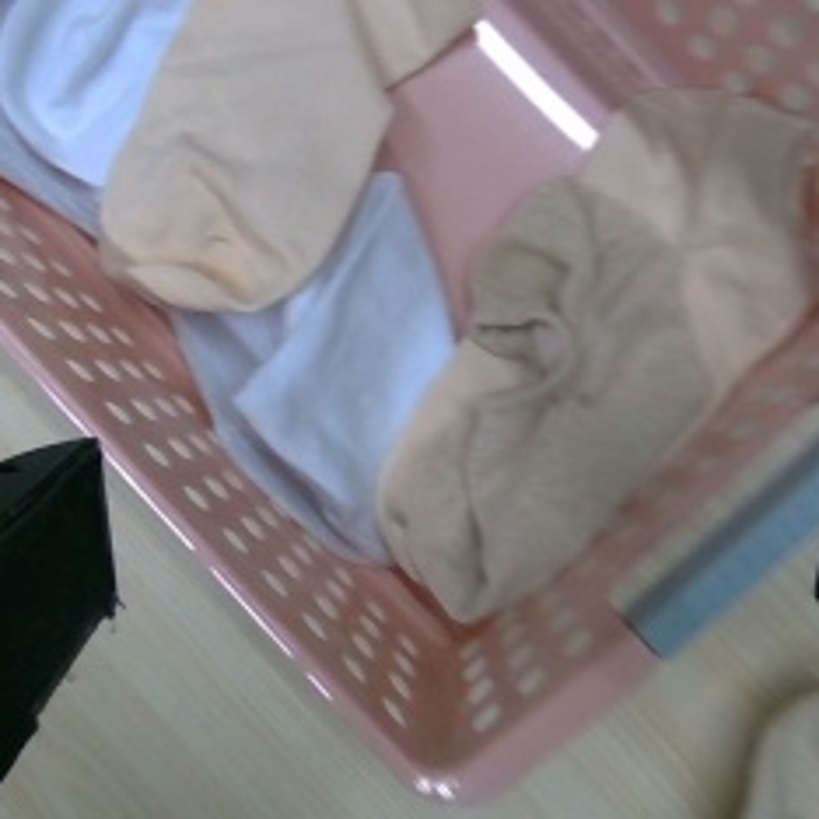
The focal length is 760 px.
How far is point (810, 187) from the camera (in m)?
0.239
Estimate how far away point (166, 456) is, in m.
0.200
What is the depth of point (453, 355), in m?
0.253
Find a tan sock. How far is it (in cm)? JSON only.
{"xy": [600, 330], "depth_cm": 24.0}
